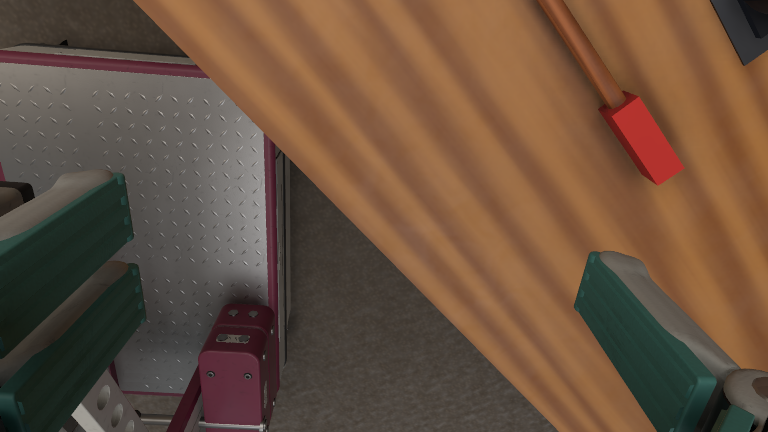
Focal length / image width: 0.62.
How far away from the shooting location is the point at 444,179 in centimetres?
39.8

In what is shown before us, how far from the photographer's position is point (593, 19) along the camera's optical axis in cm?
34.6

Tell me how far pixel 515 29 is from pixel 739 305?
13.44 inches

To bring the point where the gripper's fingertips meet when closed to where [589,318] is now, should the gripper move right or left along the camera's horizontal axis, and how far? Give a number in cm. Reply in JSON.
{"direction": "right", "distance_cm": 6.0}

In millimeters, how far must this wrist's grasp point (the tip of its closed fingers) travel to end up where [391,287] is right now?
1220

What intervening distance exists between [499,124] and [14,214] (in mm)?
335

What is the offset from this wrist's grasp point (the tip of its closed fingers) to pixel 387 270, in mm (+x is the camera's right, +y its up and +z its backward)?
(15, -135, -1182)

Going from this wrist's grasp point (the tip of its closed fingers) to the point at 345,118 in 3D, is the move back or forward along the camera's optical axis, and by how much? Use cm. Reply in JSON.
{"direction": "forward", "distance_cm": 24.4}

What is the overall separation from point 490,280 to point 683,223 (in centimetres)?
17.1

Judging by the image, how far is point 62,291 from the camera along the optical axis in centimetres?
9.9

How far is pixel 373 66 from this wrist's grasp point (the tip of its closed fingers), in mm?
259

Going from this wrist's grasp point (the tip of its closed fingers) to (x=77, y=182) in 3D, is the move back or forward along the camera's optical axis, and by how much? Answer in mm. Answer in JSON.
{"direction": "back", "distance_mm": 23}

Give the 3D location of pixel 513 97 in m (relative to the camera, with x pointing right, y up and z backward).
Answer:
(0.099, 0.091, -0.370)

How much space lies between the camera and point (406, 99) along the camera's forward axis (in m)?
0.37

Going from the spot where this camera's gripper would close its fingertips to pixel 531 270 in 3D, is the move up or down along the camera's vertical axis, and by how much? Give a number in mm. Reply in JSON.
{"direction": "down", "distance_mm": 36}

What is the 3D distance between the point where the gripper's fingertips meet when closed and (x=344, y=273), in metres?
1.20

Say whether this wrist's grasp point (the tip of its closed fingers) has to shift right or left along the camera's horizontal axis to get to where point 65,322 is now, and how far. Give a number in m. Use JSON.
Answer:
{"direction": "left", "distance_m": 0.064}

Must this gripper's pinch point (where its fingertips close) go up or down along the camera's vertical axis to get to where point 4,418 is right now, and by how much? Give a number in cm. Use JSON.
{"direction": "down", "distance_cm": 2.5}

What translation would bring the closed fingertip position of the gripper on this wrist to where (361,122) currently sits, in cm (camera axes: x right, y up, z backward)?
(-1.2, 8.6, -24.5)

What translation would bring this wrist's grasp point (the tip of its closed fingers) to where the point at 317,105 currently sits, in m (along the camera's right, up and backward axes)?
(-0.045, 0.098, -0.239)
